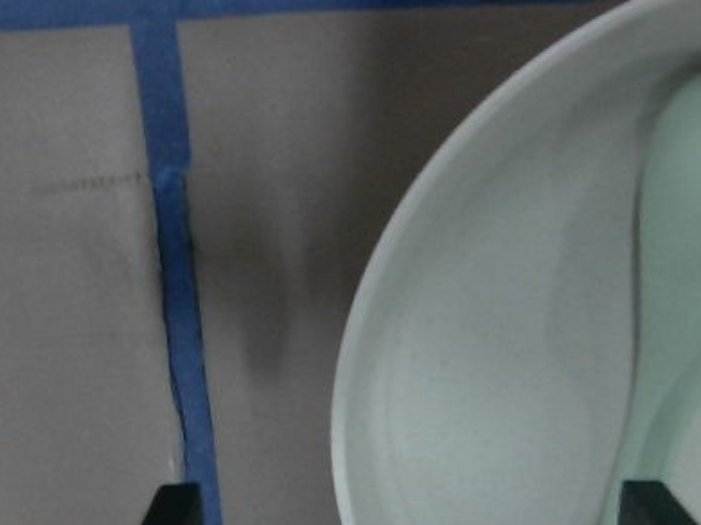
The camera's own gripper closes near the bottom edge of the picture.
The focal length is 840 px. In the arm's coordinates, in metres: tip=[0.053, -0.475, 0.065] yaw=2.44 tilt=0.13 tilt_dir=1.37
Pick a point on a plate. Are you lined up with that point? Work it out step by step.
Plate: at (486, 367)
Spot straight below the gripper: (387, 401)
Gap right in the image ≈ 0.026 m
Gap up in the image ≈ 0.006 m
Image right, in the arm's axes = (cos(yaw), sin(yaw)) = (cos(2.44), sin(2.44)) = (-0.764, 0.645)
Image up, in the arm's axes = (-sin(yaw), cos(yaw)) = (-0.645, -0.764)
Move = gap right × image right + gap up × image up = 0.026 × (-0.764, 0.645) + 0.006 × (-0.645, -0.764) = (-0.024, 0.012) m
Goal = tip + move = (0.053, -0.475) + (-0.024, 0.012) = (0.029, -0.463) m
Length of the move = √((-0.024)² + 0.012²) = 0.027 m
Lined up (within 0.02 m)? 0.027 ≥ 0.02, so no
